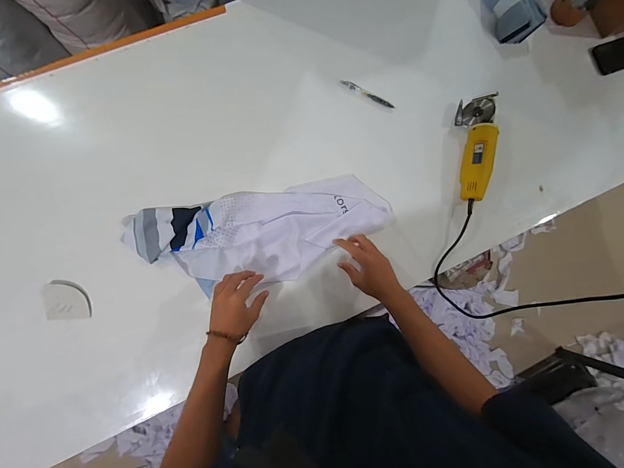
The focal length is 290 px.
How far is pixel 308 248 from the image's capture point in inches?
24.72

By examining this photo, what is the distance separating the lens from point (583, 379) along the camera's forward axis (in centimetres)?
128.6

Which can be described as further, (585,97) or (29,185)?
(585,97)

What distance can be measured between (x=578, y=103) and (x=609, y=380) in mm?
1357

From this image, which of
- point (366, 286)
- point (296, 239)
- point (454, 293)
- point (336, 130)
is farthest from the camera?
point (454, 293)

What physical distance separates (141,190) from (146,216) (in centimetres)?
13.5

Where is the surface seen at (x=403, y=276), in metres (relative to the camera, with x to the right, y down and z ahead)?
(0.204, 0.096, 0.643)

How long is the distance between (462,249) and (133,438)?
151.1 centimetres

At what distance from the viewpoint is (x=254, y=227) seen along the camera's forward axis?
2.027ft

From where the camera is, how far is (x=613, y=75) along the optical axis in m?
0.727

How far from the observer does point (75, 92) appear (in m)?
0.641

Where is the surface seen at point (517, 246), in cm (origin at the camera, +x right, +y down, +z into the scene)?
(104.5, 6.3, 146.0)

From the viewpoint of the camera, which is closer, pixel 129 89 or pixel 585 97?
pixel 129 89

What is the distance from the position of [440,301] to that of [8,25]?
1919 mm

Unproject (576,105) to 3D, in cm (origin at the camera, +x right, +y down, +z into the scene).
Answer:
(69.8, -33.9, 75.6)

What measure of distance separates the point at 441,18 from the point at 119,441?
1926 mm

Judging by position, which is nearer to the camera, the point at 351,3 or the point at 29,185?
the point at 29,185

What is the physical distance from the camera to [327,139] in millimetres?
696

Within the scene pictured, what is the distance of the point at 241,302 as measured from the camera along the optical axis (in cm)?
50.9

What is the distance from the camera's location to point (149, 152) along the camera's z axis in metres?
0.696

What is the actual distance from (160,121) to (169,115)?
25 millimetres

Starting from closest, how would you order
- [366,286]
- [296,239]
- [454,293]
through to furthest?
[366,286] < [296,239] < [454,293]

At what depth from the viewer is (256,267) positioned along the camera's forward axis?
615 mm
